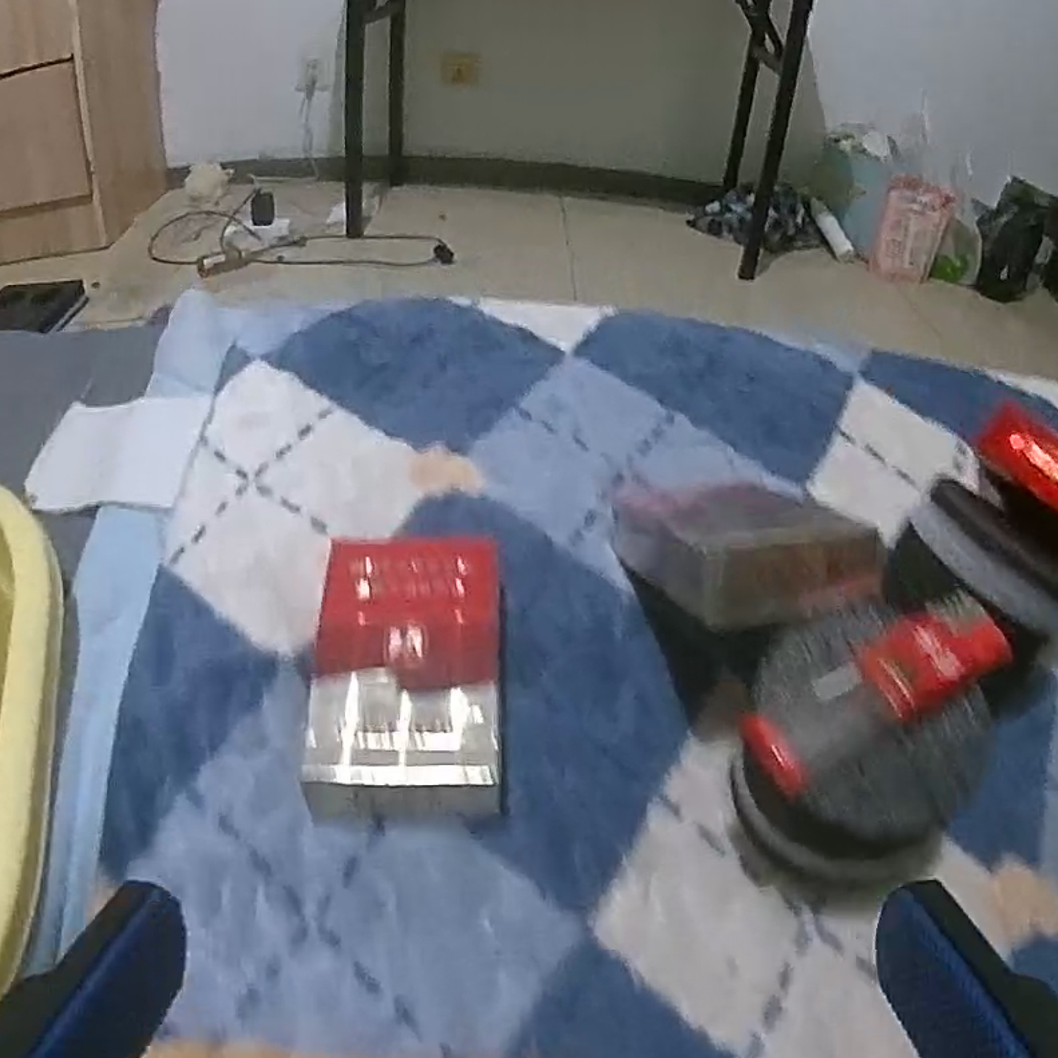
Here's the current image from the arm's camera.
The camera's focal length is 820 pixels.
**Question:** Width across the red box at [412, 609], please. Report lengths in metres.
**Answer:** approximately 0.06 m

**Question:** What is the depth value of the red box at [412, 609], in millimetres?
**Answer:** approximately 253 mm

